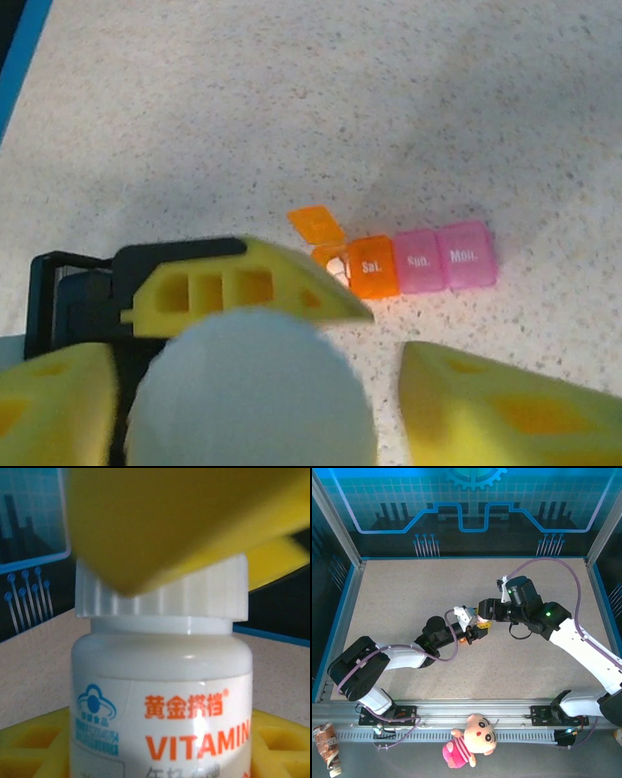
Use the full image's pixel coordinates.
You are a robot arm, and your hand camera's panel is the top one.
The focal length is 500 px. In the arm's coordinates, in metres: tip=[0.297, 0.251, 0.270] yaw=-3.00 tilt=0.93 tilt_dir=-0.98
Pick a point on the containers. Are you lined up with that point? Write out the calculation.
Containers: at (418, 259)
Where the gripper would land if lowered straight down: (254, 368)
Offset right in the image ≈ -0.017 m (measured in the arm's xy plane; from this camera angle, the point appears right of the landing spot)
Offset up in the image ≈ 0.061 m
Image right, in the arm's axes = (cos(yaw), sin(yaw)) = (cos(-3.00), sin(-3.00)) = (-0.990, -0.141)
Image up, in the arm's axes = (-sin(yaw), cos(yaw)) = (0.141, -0.990)
Move = offset right · image right + offset up · image up = -0.017 · (-0.990, -0.141) + 0.061 · (0.141, -0.990) = (0.025, -0.058) m
Goal = tip + move = (0.297, 0.251) + (0.025, -0.058) = (0.322, 0.193) m
Length of the move = √(0.025² + (-0.058)²) = 0.063 m
Lined up (within 0.02 m)? 0.063 ≥ 0.02, so no
